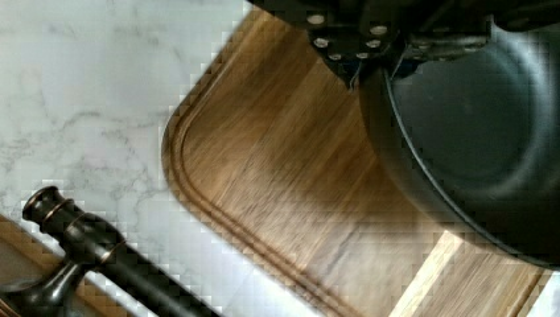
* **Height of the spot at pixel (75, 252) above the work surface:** 86 mm.
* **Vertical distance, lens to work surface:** 327 mm.
